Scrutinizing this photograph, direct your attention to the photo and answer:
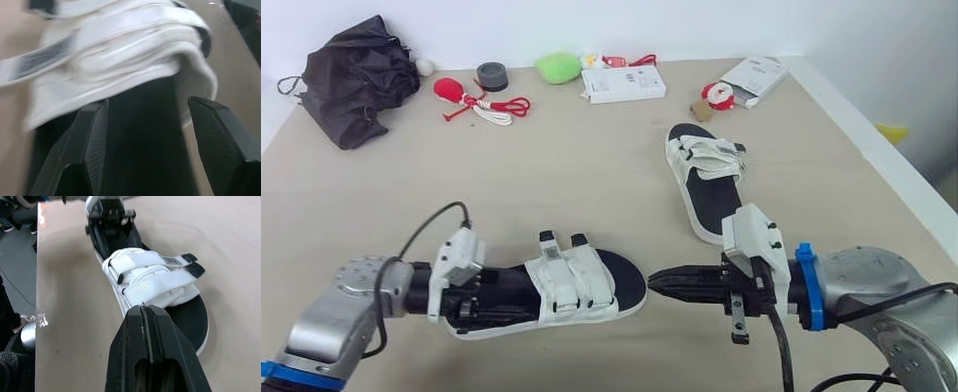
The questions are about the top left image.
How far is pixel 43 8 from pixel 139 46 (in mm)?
83

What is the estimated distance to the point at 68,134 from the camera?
0.064 meters

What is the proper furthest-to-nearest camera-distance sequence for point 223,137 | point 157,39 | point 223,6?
point 223,6
point 157,39
point 223,137

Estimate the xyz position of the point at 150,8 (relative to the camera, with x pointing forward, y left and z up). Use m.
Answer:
(0.111, -0.012, 0.054)

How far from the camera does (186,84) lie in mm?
108

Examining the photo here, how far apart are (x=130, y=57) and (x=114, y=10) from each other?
0.135ft

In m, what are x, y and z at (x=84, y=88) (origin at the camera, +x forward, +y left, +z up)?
(0.089, 0.022, 0.005)

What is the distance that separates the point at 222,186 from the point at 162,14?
8.8 centimetres

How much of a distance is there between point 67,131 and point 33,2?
0.110 meters

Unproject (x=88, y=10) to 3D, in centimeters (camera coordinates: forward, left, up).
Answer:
(11.7, 2.7, 5.5)

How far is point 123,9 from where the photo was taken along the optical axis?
0.110 metres

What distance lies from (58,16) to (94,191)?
0.365 ft

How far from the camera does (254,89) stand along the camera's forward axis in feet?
0.655

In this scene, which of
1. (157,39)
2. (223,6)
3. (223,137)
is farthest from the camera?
(223,6)

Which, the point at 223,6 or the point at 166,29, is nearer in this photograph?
the point at 166,29

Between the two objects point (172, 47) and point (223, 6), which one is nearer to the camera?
point (172, 47)

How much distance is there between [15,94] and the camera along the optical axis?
12.4 centimetres

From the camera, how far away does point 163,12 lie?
4.14 inches

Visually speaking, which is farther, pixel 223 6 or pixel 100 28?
pixel 223 6

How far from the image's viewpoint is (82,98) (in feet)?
0.281

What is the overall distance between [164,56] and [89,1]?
2.68 inches

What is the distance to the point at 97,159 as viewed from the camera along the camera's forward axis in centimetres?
6.7

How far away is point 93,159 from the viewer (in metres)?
0.063
